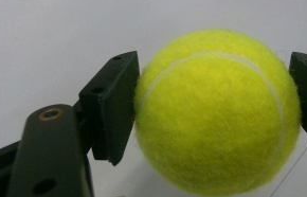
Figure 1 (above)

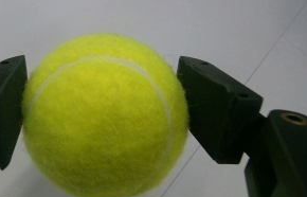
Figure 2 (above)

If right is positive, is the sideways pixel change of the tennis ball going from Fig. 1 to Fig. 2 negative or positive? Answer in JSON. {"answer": "negative"}
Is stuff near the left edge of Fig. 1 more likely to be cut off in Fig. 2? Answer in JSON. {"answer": "yes"}
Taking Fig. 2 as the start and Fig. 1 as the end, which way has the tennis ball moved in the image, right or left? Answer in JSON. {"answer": "right"}
